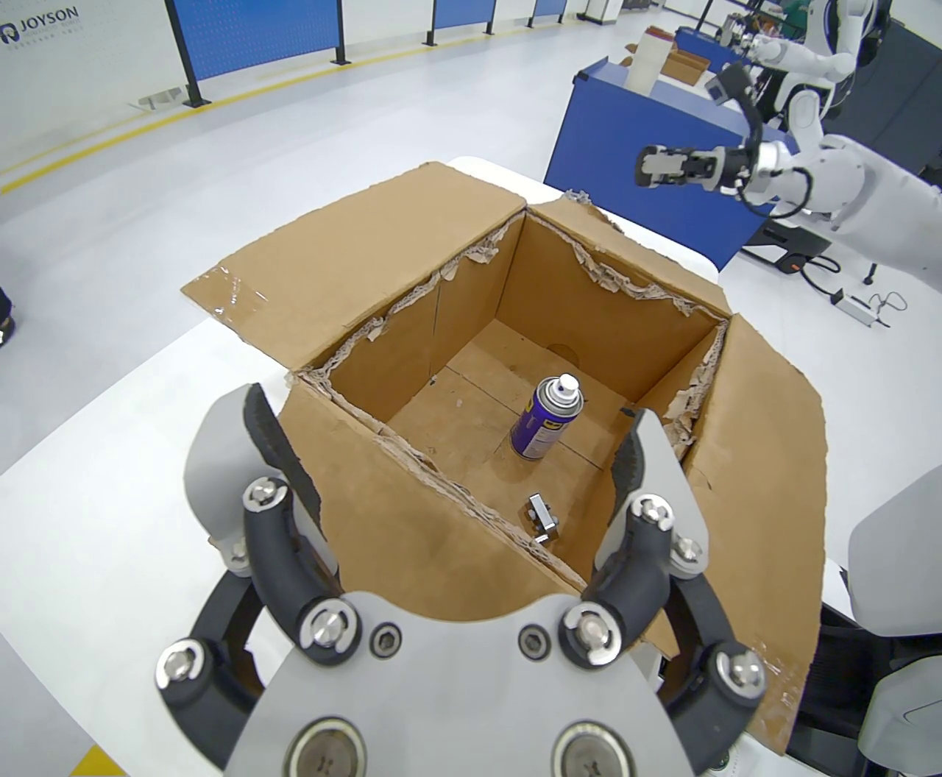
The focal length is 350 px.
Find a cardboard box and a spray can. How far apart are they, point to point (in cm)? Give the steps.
Cardboard box: at (416, 306), depth ≈ 28.7 cm
Spray can: at (554, 405), depth ≈ 30.5 cm
Gap across the image ≈ 14.3 cm
Depth gap = 30.5 − 28.7 = 1.8 cm
Total distance = √(gap across the image² + depth gap²) = √(14.3² + 1.8²) = 14.4 cm
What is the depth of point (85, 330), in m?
1.143
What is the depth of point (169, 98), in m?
2.093
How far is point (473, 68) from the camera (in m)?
3.405
